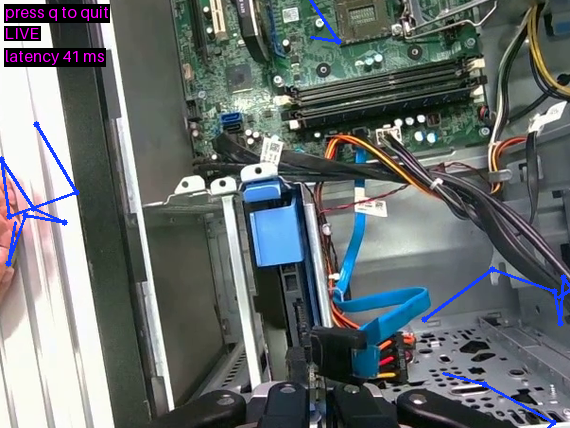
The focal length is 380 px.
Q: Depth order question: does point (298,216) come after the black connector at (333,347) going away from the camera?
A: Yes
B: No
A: A: Yes
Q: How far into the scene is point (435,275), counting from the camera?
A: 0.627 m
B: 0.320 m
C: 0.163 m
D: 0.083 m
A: B: 0.320 m
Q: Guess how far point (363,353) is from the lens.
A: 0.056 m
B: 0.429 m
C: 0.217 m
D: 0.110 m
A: D: 0.110 m
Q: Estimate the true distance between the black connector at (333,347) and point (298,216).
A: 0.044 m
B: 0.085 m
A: B: 0.085 m
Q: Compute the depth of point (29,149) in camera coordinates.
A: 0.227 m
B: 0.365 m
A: B: 0.365 m
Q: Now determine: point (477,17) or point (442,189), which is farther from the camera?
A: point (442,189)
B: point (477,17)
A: B: point (477,17)
